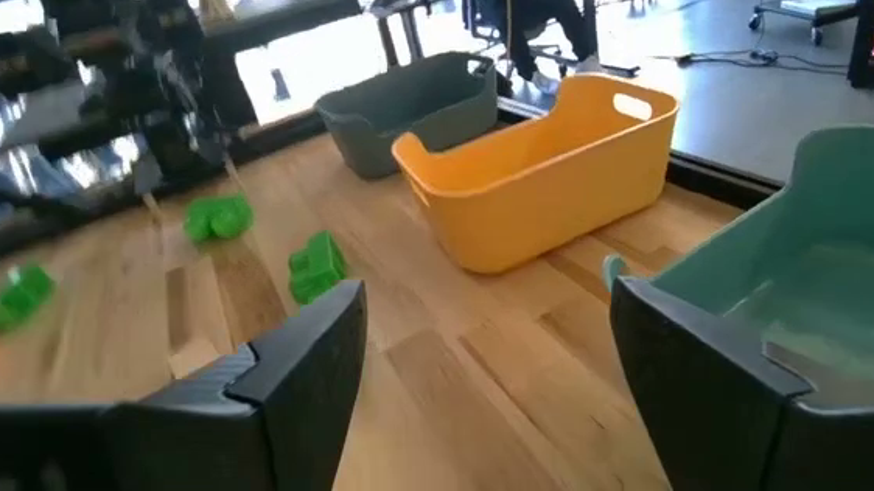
the teal bin at <787, 313> approach depth from the jaw tips ... 14.6 centimetres
the teal bin at <787, 313> side relative to gripper (left/right) ... right
the teal bin at <787, 313> vertical misalignment, end effector frame ... 9.5 centimetres down
